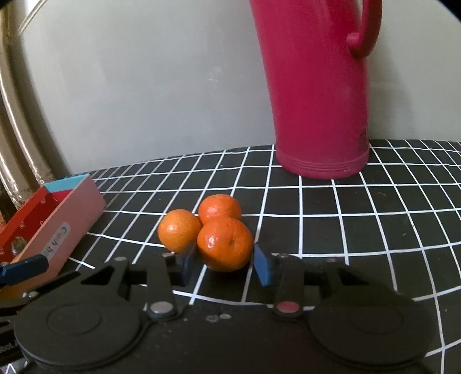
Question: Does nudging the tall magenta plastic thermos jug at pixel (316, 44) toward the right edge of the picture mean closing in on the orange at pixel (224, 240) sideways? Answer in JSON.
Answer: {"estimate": "no"}

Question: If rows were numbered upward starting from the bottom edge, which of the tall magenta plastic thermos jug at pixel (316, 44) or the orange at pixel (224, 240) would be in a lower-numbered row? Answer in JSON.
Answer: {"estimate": "the orange"}

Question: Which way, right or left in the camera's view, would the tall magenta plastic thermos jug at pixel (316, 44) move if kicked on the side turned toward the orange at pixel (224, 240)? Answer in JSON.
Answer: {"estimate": "right"}

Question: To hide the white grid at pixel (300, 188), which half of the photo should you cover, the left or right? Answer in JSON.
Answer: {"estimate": "right"}

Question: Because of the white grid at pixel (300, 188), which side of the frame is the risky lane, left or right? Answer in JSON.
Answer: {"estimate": "right"}

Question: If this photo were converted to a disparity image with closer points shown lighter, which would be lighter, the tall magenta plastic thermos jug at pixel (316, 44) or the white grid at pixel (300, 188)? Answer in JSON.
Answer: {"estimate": "the tall magenta plastic thermos jug"}

